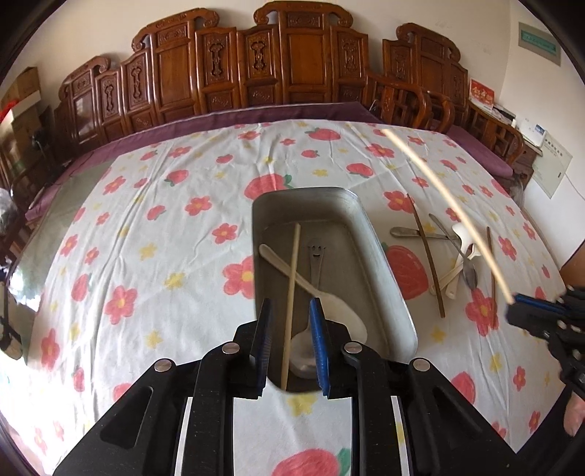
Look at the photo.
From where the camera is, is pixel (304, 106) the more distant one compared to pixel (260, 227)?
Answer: Yes
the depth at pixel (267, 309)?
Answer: About 4.4 inches
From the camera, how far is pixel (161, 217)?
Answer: About 12.2 inches
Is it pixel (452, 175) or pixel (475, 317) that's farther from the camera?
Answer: Pixel (452, 175)
